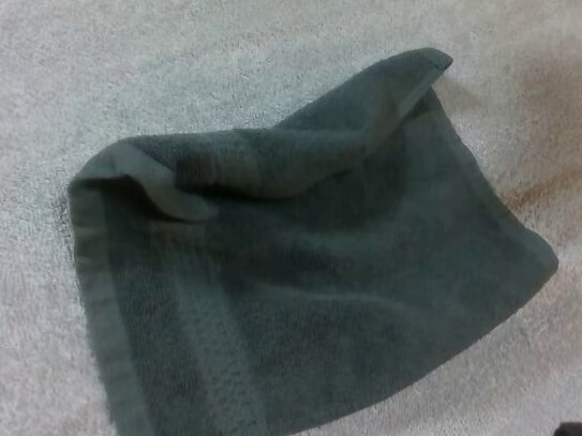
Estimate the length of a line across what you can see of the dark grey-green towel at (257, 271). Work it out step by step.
True size ≈ 27.7 cm
Edge pixels: (88, 324), (496, 197)
Size in the image = √((496 − 88)² + (324 − 197)²) = 427 px
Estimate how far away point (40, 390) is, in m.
0.31
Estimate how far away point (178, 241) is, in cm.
36.6
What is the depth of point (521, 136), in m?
0.50
